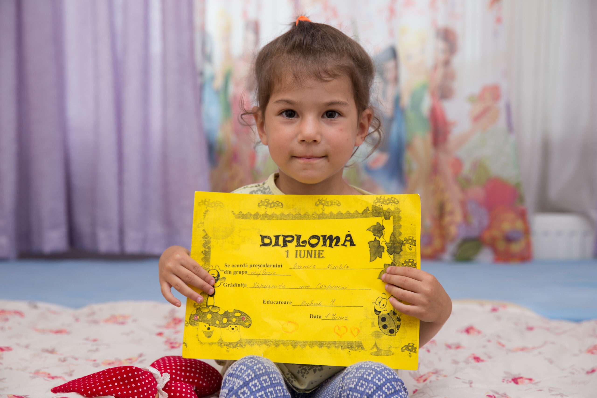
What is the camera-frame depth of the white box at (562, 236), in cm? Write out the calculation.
Edge pixels: (531, 236), (594, 236)
Physical span across the line of sight ≈ 28.7 cm
Apparent span = 594 - 531 = 63 px
Focal length ≈ 470 px
Distance = focal length × physical span / apparent span = 470 × 28.7 / 63 = 214.1 cm
